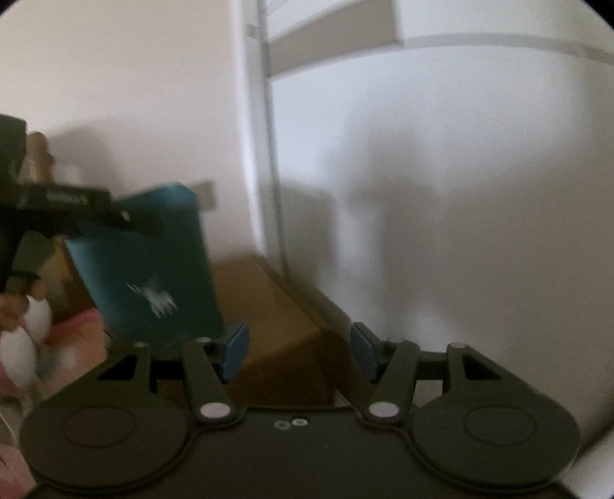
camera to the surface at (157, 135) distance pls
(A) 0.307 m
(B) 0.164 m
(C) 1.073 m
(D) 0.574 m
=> (D) 0.574 m
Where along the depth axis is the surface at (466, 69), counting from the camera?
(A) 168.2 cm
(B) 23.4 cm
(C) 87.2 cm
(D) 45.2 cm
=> (B) 23.4 cm
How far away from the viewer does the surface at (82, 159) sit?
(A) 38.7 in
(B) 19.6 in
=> (B) 19.6 in
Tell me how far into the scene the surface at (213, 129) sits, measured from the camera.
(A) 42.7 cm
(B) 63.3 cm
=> (B) 63.3 cm
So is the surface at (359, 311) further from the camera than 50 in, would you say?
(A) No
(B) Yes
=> (A) No
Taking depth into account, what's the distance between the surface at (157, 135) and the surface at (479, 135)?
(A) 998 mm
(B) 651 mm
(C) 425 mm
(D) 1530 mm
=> (B) 651 mm
